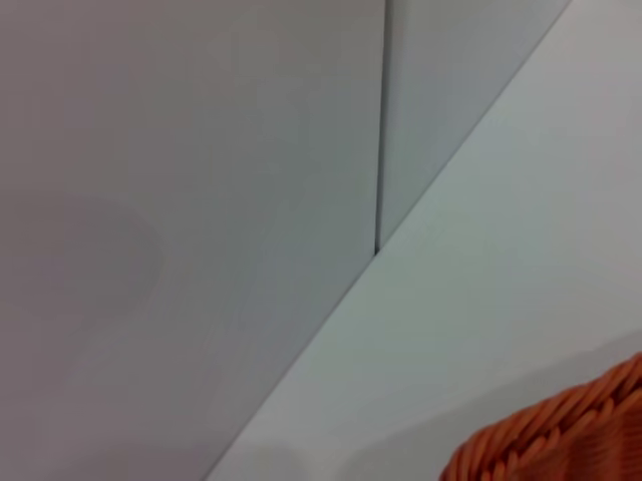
Operator: Does the spot at 636,52 fall at a range of less than 600 mm from the camera? Return JSON.
Robot: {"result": true}
Operator: Does the spot at 567,243 fall at a range of less than 200 mm from the camera? Return JSON.
Robot: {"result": false}
Operator: Does the spot at 373,163 fall at a range of less than 200 mm from the camera? Return JSON.
Robot: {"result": false}
Operator: Does the spot at 254,425 fall at a range of less than 600 mm from the camera? Return JSON.
Robot: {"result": true}
Operator: Does the spot at 359,209 fall at a range of less than 500 mm from the camera? Return JSON.
Robot: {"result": true}
Operator: Does the spot at 443,393 fall at a range of less than 100 mm from the camera? Return JSON.
Robot: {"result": false}
Operator: Can you tell how far the spot at 532,101 is from the camera? I need it in millimetres. Roughly is fine. Return JSON.
Robot: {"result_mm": 437}
Operator: What is the Euclidean distance between the spot at 636,52 and the spot at 359,209? I need it in millimetres. Roughly is fine. Return JSON.
Robot: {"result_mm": 289}
